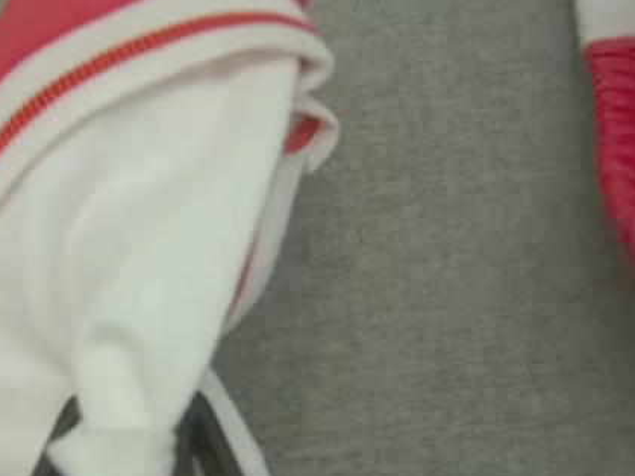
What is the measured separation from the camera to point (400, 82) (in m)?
0.173

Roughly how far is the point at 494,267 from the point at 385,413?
36mm

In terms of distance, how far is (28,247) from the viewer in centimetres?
10.4

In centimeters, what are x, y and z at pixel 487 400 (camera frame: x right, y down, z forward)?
(3.1, 3.1, 15.0)

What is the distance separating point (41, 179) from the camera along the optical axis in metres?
0.105

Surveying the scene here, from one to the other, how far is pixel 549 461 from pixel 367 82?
0.275 ft

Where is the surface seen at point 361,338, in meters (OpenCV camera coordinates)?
(0.008, 0.020, 0.152)

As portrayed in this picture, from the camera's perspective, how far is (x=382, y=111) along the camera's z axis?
0.557 feet

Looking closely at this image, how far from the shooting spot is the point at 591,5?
0.170 meters

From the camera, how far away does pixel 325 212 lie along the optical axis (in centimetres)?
16.1

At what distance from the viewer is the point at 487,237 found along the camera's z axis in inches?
6.36

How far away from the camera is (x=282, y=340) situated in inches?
5.93

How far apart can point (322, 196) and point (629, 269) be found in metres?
0.059

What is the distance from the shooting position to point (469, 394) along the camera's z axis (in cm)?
15.0

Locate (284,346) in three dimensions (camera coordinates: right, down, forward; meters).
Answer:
(-0.006, 0.021, 0.150)
